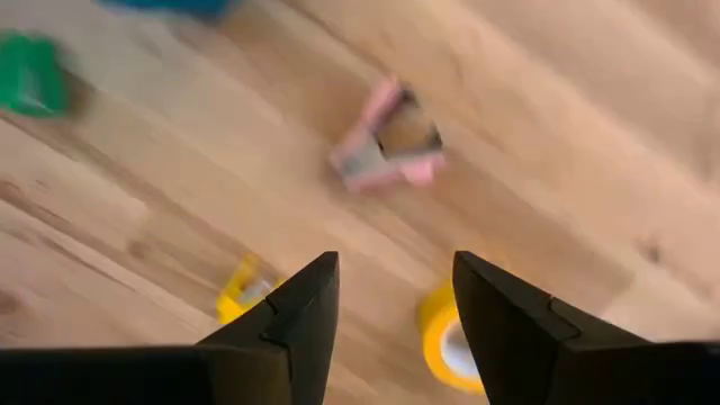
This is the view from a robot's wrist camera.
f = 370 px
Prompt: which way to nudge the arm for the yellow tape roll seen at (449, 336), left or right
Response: right

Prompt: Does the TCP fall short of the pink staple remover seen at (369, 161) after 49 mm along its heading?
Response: yes

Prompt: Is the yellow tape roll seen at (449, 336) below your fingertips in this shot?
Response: yes

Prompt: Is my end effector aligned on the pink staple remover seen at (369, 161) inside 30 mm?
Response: yes

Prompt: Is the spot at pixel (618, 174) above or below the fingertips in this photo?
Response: above

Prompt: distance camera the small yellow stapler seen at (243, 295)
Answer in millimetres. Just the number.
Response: 219

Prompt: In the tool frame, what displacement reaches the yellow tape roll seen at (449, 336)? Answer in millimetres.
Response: 38 to the right, then 95 down, then 81 forward

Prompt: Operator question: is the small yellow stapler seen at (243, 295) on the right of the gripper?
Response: no

